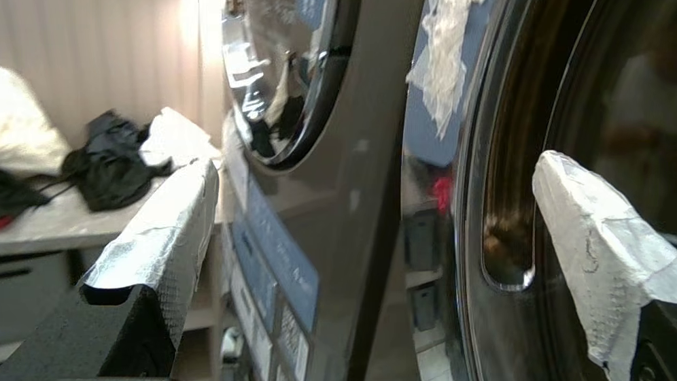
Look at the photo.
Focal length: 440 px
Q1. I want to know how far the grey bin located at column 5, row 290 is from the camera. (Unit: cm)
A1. Approx. 113.5 centimeters.

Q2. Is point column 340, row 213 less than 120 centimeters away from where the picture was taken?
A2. Yep.

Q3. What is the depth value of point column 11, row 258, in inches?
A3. Approx. 43.7 inches.

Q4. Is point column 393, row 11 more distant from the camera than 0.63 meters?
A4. Nope.

